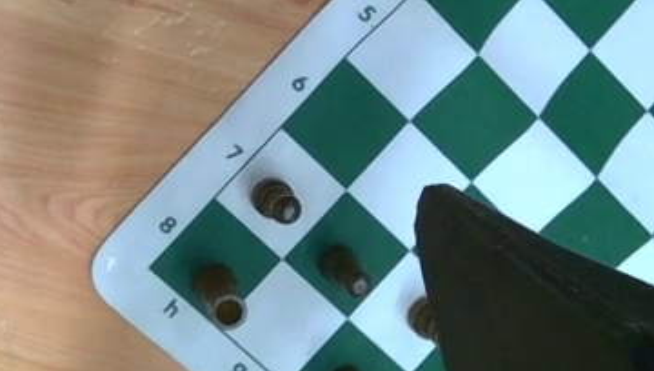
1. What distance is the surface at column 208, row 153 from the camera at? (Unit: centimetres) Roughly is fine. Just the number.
30
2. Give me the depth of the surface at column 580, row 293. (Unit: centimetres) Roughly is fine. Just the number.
10
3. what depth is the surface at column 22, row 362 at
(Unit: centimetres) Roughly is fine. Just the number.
29
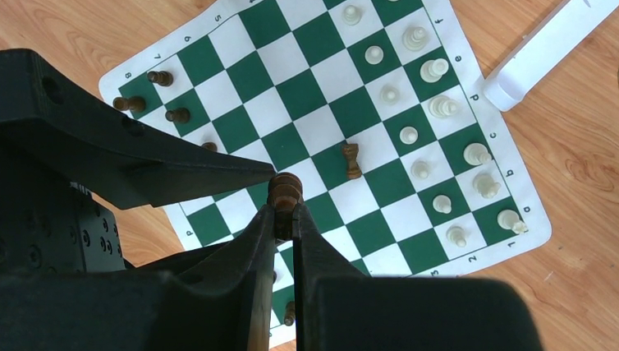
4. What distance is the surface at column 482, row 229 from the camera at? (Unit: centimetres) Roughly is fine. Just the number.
33
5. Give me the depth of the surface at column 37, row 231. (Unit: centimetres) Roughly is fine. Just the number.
10
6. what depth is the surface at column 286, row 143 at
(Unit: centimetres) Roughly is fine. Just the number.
34
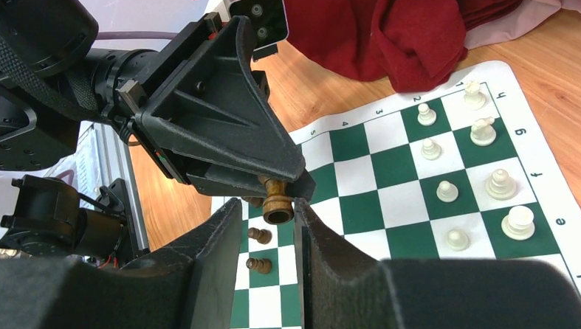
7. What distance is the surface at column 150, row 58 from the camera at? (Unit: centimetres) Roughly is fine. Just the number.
20
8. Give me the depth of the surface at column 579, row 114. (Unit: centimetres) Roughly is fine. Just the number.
24
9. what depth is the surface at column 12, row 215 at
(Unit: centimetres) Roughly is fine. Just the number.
33
